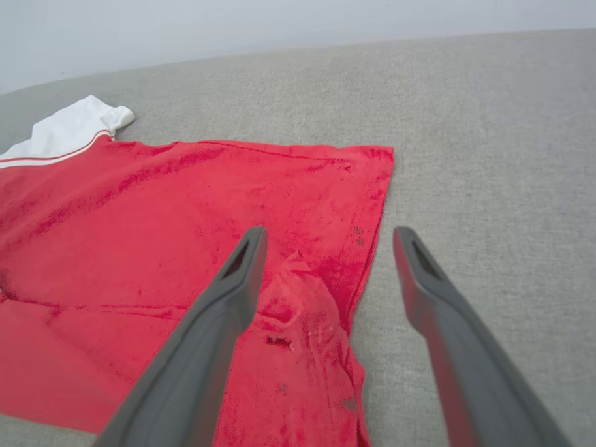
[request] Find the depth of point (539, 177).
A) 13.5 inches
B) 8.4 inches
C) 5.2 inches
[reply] B
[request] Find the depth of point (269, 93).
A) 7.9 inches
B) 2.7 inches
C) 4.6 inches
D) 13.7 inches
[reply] D
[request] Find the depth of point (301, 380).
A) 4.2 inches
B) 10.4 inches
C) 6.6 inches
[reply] C
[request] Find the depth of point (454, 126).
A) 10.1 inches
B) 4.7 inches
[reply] A
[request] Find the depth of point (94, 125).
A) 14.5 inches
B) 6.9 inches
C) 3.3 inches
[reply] A
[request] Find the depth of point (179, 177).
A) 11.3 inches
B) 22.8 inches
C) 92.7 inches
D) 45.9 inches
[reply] A
